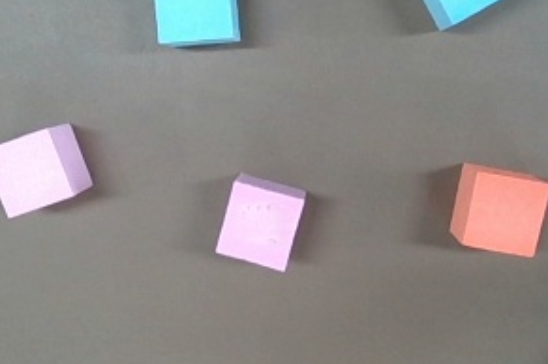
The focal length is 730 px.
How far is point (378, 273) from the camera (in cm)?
66.3
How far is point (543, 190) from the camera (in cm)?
58.1
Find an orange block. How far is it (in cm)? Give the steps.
Position in the image: (502, 205)
Edge pixels: (456, 202), (543, 219)
Size in the image = sqrt((543 - 456)**2 + (219 - 202)**2) = 89 px
True size ~ 6.9 cm
Depth = focal length * true size / size in the image = 730 * 6.9 / 89 = 56.6 cm
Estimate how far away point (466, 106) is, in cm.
63.2
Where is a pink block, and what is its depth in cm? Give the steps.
Position in the image: (38, 169)
Edge pixels: (25, 135), (50, 204)
Size in the image = sqrt((50 - 25)**2 + (204 - 135)**2) = 73 px
True size ~ 6.0 cm
Depth = focal length * true size / size in the image = 730 * 6.0 / 73 = 60.0 cm
